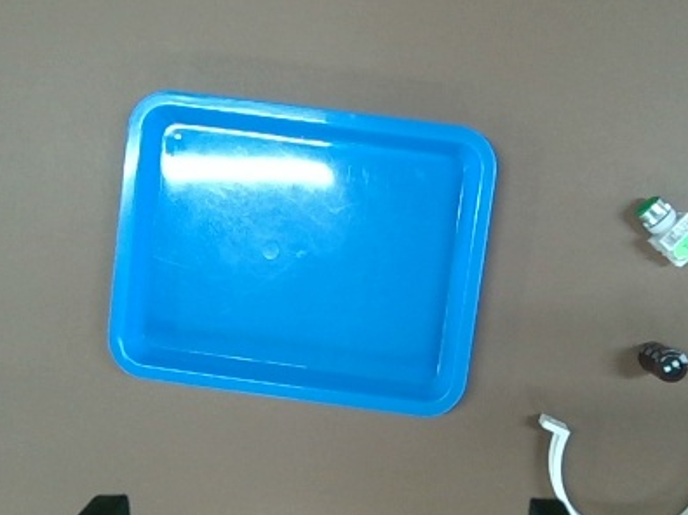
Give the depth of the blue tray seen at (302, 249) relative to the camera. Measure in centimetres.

63.7

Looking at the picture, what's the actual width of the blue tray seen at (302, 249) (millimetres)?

333

